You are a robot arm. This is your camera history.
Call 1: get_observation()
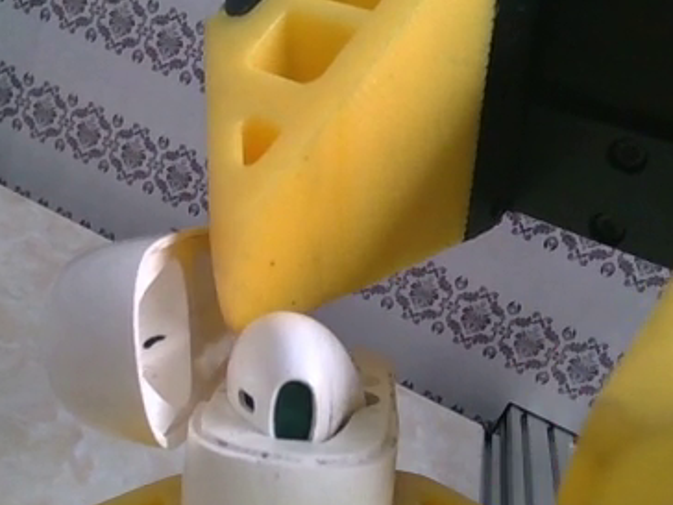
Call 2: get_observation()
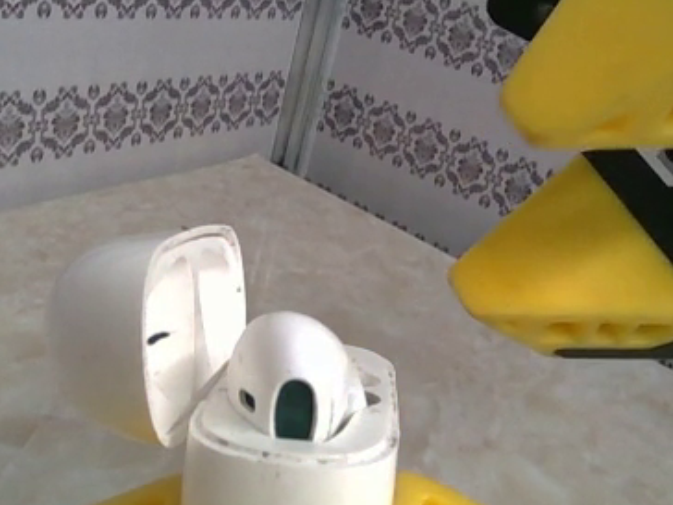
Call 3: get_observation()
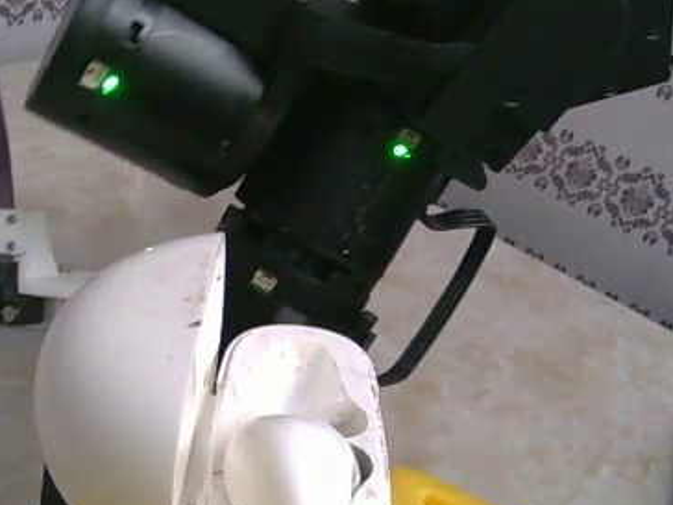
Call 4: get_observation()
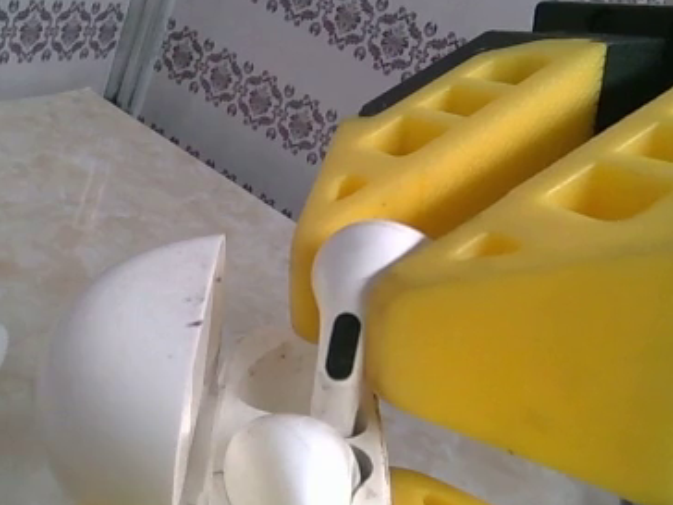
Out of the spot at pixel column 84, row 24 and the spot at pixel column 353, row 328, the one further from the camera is the spot at pixel column 84, row 24.
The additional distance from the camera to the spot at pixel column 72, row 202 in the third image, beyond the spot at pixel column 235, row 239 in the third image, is 33.9 centimetres.
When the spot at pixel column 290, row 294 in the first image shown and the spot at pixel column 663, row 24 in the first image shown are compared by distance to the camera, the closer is the spot at pixel column 290, row 294 in the first image shown.
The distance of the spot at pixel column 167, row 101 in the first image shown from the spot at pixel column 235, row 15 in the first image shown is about 72.5 centimetres.
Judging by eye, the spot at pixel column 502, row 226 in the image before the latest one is 81.9 centimetres from the camera.
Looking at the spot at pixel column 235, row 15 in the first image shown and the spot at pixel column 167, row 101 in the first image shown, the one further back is the spot at pixel column 167, row 101 in the first image shown.
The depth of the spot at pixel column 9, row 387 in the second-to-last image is 40.1 centimetres.
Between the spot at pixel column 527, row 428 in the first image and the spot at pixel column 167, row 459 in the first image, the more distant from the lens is the spot at pixel column 527, row 428 in the first image.
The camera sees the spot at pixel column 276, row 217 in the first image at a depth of 7.8 centimetres.
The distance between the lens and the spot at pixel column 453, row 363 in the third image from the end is 60.1 centimetres.
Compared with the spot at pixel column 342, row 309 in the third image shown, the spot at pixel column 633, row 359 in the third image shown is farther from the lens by 41.1 centimetres.
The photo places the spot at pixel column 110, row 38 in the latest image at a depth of 86.1 centimetres.
